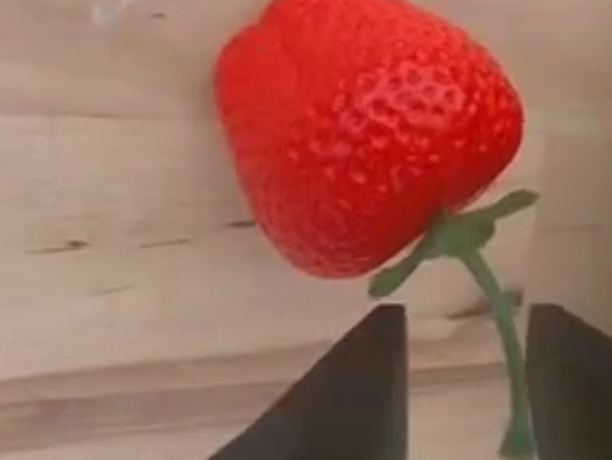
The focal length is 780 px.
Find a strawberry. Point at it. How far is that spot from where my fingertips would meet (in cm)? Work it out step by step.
Where the fingertips would meet: pixel (477, 327), depth: about 10.9 cm
Strawberry: pixel (369, 107), depth: about 10.3 cm
Ahead = object depth - fingertip depth = 10.3 - 10.9 = -0.6 cm
Right of the fingertips: about -1.5 cm
Down from the fingertips: about -3.0 cm
Distance = sqrt(ahead^2 + right^2 + down^2) = sqrt((-0.6)^2 + (-1.5)^2 + (-3.0)^2) = 3.4 cm
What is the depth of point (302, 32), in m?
0.112
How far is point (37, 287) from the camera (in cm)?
12.6
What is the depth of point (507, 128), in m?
0.110
